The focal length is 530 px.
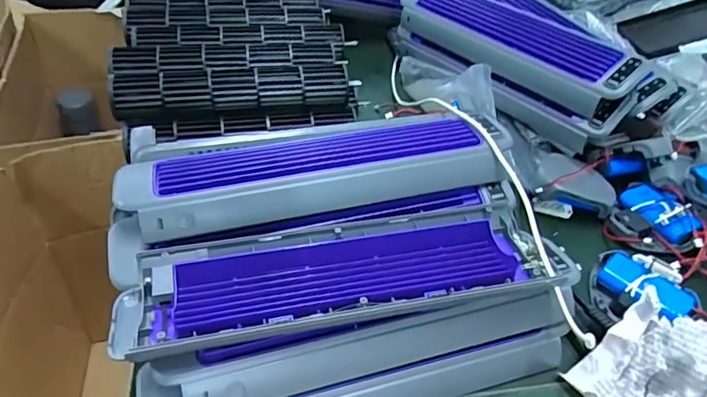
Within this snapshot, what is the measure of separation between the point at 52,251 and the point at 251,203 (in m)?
0.682

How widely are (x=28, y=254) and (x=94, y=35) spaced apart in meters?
0.431

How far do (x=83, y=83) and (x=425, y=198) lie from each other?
0.921 meters

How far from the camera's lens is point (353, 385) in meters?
0.336

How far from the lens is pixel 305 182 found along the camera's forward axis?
0.378m

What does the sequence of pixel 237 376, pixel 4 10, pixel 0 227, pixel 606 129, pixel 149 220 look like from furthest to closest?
pixel 4 10 → pixel 0 227 → pixel 606 129 → pixel 149 220 → pixel 237 376

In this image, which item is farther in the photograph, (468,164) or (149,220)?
(468,164)

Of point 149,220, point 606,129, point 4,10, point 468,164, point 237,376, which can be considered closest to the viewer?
point 237,376

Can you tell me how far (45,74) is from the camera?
1.063 meters

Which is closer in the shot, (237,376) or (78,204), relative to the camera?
(237,376)

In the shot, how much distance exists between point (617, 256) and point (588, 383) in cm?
11.8

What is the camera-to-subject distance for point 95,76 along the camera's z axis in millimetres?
1052

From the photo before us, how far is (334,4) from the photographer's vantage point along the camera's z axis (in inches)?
25.10

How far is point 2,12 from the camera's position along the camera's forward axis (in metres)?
1.053

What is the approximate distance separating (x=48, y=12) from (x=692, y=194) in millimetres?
1093

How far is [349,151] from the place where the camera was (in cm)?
43.7

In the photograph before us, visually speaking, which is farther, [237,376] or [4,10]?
[4,10]

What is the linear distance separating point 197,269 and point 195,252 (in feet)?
0.042

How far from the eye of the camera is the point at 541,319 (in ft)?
1.221

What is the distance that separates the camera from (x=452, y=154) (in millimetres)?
403

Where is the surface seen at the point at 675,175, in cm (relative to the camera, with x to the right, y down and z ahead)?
(30.2, -2.2, 49.3)

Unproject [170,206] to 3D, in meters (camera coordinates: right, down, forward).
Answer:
(-0.123, 0.005, 0.354)

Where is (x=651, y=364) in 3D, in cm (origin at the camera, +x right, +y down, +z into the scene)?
(19.5, 10.9, 34.5)
